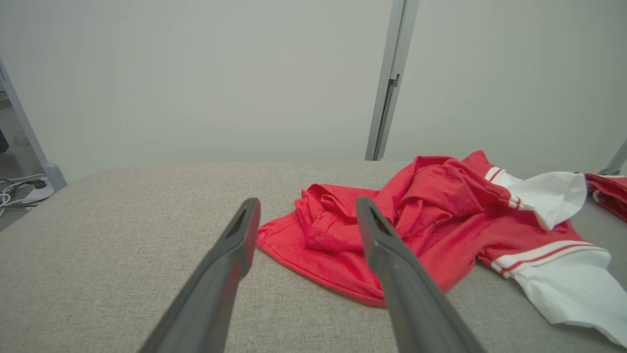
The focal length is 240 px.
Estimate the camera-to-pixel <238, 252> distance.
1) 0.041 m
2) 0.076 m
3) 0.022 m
2) 0.076 m
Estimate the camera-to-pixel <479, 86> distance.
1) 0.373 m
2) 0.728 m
2) 0.728 m
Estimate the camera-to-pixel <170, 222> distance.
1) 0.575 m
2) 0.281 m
2) 0.281 m
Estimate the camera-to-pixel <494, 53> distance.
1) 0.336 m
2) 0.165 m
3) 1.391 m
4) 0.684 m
4) 0.684 m
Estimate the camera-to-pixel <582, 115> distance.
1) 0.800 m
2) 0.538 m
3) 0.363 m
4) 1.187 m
1) 0.800 m
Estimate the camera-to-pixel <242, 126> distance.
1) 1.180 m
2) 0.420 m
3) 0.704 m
3) 0.704 m
